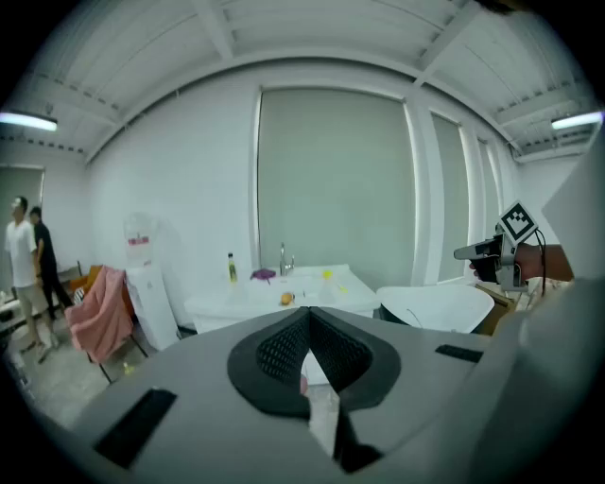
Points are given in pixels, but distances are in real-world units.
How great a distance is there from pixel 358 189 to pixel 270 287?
1.08 m

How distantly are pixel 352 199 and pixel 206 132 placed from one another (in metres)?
1.41

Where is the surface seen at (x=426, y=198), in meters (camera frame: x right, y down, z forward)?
(1.181, -0.402, 1.090)

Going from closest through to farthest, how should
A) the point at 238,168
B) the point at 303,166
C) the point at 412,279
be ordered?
the point at 238,168, the point at 303,166, the point at 412,279

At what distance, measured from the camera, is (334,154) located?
1124 millimetres

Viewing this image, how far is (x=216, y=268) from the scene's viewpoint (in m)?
1.08

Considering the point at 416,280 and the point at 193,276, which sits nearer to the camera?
the point at 193,276

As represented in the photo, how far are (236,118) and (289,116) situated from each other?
469 mm

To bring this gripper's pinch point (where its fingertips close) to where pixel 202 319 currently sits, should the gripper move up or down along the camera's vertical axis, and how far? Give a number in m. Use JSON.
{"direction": "down", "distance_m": 0.373}

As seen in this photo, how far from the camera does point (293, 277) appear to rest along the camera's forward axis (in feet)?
3.34

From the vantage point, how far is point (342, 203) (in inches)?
46.60

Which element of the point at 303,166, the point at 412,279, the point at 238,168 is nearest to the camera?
the point at 238,168

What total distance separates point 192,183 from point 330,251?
133.1cm

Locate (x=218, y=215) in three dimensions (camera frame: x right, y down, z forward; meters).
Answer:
(-0.667, -0.197, 1.025)

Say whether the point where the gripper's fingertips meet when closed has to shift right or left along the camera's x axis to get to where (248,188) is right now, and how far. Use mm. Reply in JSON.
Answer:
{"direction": "left", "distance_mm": 424}

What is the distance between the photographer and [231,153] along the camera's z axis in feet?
3.15

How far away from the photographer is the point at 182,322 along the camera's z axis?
1.16 metres

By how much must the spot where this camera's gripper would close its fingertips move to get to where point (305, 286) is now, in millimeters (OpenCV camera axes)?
(10, 283, 882)

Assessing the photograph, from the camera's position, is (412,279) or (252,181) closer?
(252,181)

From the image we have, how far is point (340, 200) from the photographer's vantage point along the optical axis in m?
1.18

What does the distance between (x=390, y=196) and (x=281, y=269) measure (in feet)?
3.85

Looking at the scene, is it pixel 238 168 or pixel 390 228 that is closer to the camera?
pixel 238 168

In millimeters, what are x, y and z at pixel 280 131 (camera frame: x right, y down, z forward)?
(-204, -961, 1084)

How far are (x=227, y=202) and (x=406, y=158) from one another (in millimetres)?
1703

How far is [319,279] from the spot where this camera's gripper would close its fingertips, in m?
0.95

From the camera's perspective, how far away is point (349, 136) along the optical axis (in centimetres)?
110.1

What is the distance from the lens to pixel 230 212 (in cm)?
102.5
